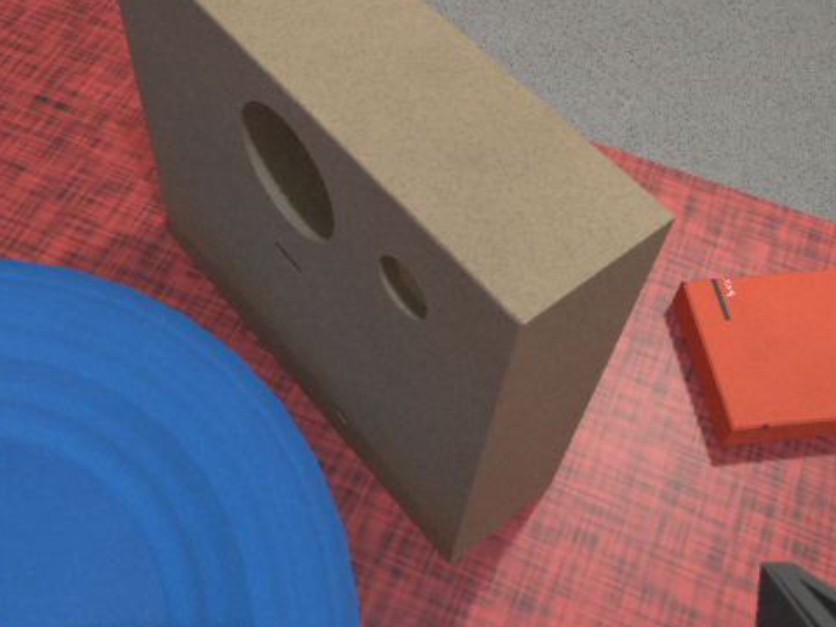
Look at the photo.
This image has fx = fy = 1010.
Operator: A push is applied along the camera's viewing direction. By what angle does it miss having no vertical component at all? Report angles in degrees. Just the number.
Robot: 58
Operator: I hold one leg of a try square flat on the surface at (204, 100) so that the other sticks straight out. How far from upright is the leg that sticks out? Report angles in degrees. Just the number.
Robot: 90
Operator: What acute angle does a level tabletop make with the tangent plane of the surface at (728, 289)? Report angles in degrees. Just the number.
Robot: 0
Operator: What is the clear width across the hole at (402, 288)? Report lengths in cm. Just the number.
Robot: 1.7
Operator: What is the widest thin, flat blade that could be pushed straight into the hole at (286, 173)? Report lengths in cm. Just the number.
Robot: 3.7
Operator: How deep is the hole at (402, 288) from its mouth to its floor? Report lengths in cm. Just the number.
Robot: 0.5
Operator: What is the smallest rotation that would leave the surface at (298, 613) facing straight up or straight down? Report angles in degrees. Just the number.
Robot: 26
